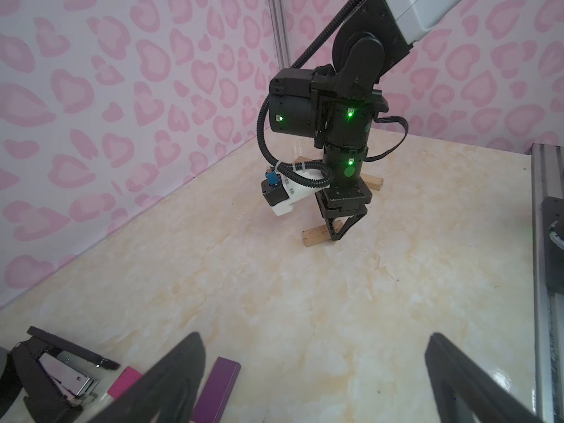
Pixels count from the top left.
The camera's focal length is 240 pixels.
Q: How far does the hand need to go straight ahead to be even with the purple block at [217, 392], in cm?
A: 8.9 centimeters.
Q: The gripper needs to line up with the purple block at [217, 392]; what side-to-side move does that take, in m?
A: 0.109 meters left.
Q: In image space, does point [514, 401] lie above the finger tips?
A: No.
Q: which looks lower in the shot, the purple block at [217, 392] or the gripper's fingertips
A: The purple block at [217, 392].
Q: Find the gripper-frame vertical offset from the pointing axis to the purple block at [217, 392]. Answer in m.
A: 0.205 meters down.
